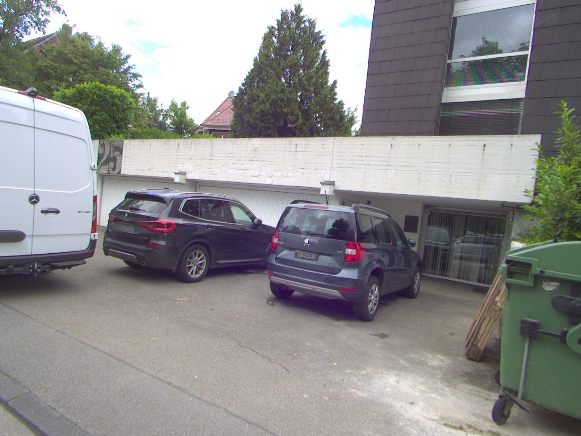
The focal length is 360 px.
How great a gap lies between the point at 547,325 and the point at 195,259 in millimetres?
5363

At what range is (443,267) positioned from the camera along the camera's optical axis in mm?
10747

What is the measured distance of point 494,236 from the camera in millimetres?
10178

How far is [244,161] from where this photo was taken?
10.8m

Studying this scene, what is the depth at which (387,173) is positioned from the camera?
8738 millimetres

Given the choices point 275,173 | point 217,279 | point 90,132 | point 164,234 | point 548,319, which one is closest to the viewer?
point 548,319

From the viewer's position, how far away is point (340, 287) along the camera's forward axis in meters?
4.97

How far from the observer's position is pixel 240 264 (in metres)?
7.82

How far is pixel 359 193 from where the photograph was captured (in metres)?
9.38

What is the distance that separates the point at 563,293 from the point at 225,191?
10.3m

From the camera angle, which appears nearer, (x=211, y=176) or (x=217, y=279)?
(x=217, y=279)

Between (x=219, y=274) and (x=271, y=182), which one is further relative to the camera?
(x=271, y=182)

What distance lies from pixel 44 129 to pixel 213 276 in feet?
13.3

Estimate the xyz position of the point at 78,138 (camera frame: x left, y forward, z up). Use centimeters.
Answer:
(308, 511, 110)

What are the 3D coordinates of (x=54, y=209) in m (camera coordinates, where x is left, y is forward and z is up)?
(3.24, 4.81, 0.11)

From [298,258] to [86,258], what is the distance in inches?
126

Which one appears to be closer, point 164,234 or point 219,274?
point 164,234

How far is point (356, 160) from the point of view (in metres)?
9.10

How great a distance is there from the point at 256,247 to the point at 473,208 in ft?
20.4

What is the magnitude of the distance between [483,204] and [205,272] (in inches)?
255

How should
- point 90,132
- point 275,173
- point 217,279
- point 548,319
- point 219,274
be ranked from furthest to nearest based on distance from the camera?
point 275,173
point 219,274
point 217,279
point 90,132
point 548,319

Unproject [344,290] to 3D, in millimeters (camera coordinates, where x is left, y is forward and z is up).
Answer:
(-751, 4987, -977)

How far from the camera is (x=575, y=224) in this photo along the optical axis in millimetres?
3815
